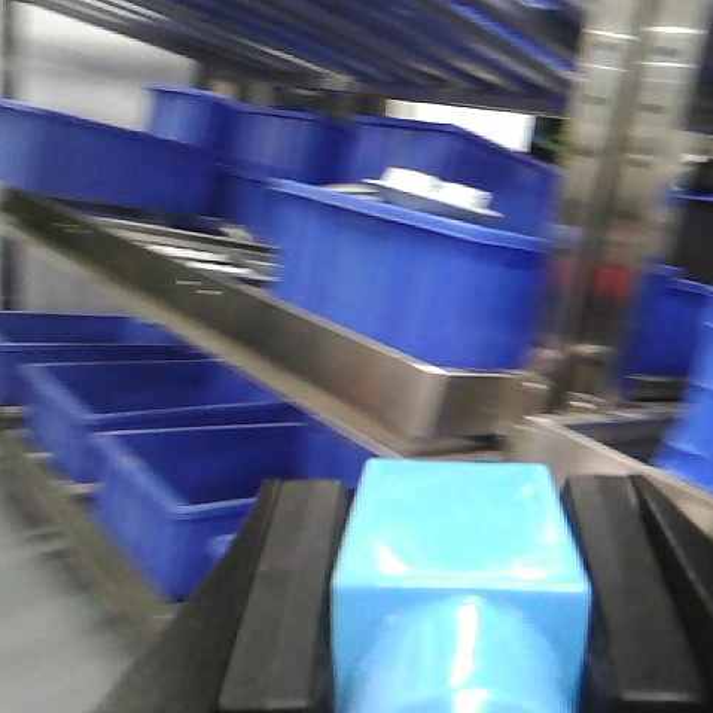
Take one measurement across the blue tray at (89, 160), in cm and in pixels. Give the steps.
Real size ~ 14.4 cm
Edges: (80, 200), (99, 124)
Size in pixels = sqrt((99 - 80)**2 + (200 - 124)**2) = 78 px
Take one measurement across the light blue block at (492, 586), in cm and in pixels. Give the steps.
Real size ~ 3.1 cm
Edges: (332, 586), (588, 586)
Size in pixels = 588 - 332 = 256 px
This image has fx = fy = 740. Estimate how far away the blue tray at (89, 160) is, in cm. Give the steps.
Depth = focal length * real size / size in pixels = 740 * 14.4 / 78 = 136.6 cm
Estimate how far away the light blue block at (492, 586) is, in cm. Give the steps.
Depth = focal length * real size / size in pixels = 740 * 3.1 / 256 = 9.0 cm
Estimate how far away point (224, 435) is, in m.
1.380
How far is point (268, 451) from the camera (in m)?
1.436
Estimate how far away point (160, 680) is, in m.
0.075
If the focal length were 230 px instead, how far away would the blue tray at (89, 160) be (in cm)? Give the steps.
Depth = focal length * real size / size in pixels = 230 * 14.4 / 78 = 42.5 cm
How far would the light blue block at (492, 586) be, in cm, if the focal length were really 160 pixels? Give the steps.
Depth = focal length * real size / size in pixels = 160 * 3.1 / 256 = 1.9 cm
